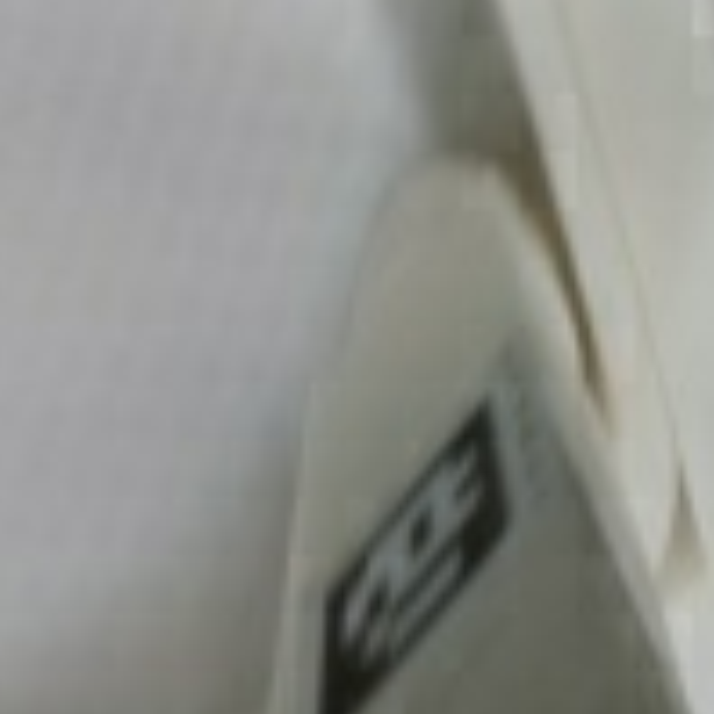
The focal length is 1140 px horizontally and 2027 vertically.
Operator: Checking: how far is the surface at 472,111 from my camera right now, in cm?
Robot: 17.3 centimetres
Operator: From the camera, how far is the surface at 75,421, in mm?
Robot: 182 millimetres
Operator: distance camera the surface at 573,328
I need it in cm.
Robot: 15.1 centimetres
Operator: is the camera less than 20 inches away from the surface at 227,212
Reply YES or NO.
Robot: YES
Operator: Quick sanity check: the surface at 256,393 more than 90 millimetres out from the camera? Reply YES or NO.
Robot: YES
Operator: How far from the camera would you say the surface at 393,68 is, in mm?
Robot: 172 millimetres
